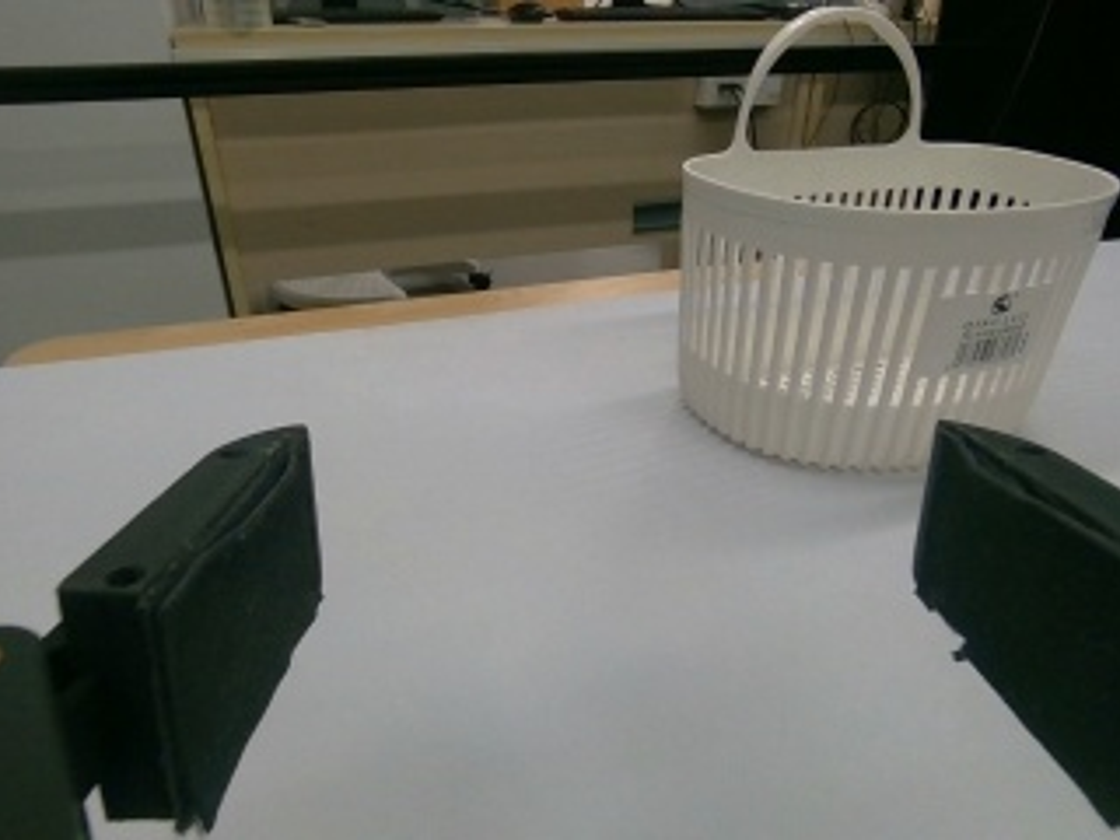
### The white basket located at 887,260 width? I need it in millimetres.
Around 156 millimetres across.

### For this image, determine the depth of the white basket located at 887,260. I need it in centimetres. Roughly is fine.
Its depth is about 24 centimetres.

